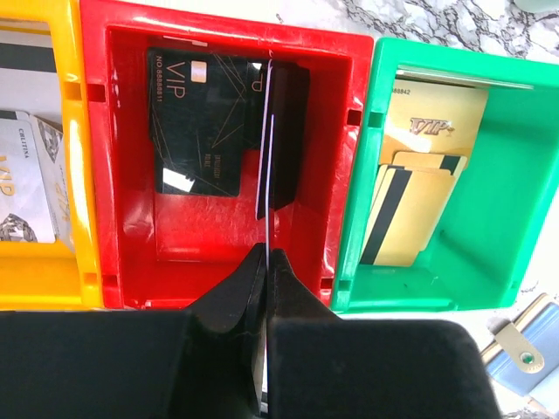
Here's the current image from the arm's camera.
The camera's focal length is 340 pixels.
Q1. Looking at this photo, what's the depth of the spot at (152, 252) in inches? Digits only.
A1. 9.3

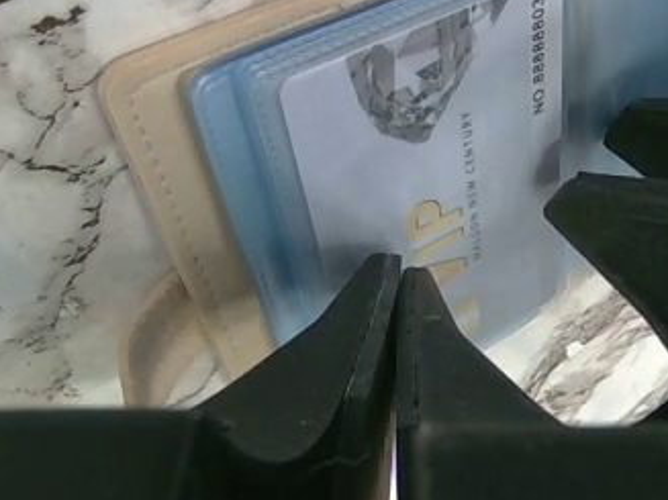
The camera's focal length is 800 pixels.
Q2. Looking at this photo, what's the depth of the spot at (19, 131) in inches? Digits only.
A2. 4.6

